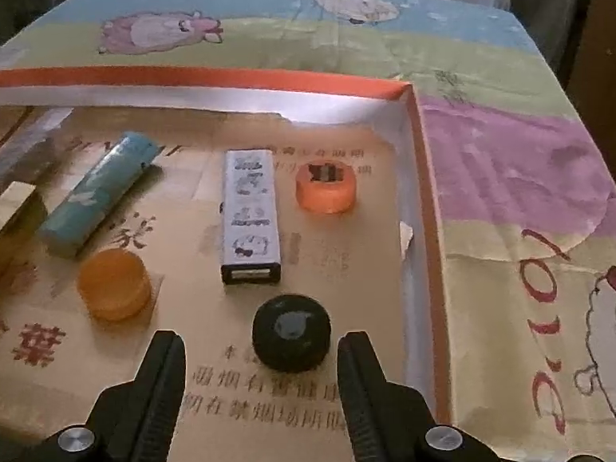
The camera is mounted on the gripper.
An arrow in the image starts at the orange cap at (327, 187) and ends at the orange lid. Ignoring vertical movement, which way does it point, right or left? Left
Suppose a coordinate system puts the orange cap at (327, 187) at a lower x than the orange lid. Toward which image side, right or left, does x increase? Left
Cropping away the half of the image with the part of the orange-rimmed cardboard tray at (424, 229), which half would be kept, left or right? Left
